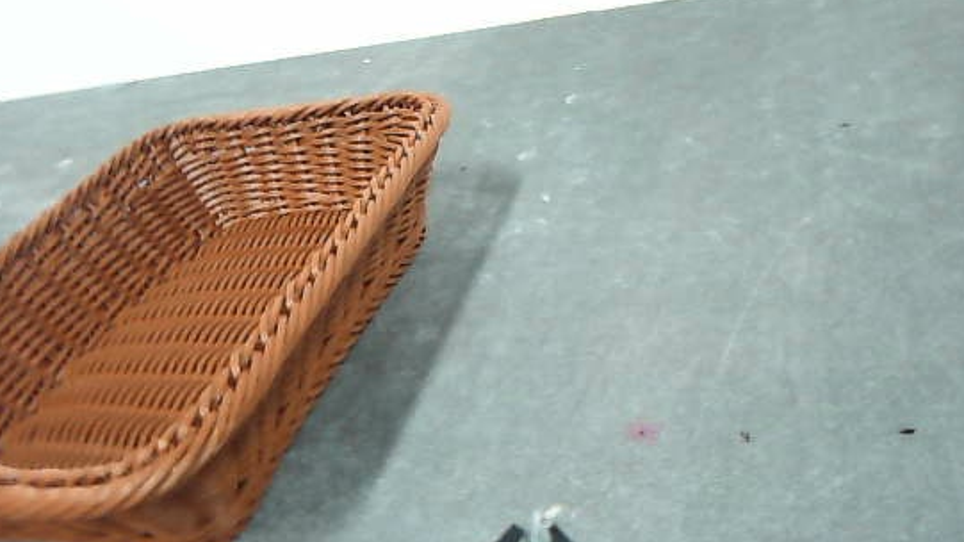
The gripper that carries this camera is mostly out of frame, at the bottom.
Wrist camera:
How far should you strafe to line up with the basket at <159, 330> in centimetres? 18.5 cm to the left
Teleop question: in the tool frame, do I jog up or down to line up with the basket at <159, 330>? down
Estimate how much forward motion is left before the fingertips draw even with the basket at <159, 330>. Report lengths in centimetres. 26.0 cm
